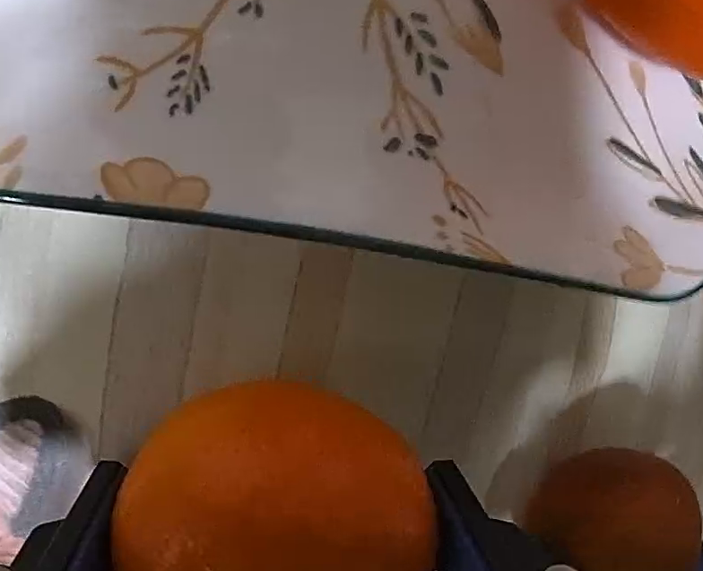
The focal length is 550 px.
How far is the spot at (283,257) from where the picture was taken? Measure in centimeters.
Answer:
12 cm
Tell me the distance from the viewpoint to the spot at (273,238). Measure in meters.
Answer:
0.12 m
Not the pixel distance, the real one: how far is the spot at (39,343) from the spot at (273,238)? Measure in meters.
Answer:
0.06 m
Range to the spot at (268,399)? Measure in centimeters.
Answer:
10 cm
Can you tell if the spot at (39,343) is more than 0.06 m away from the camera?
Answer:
yes
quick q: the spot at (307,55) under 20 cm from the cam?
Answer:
yes
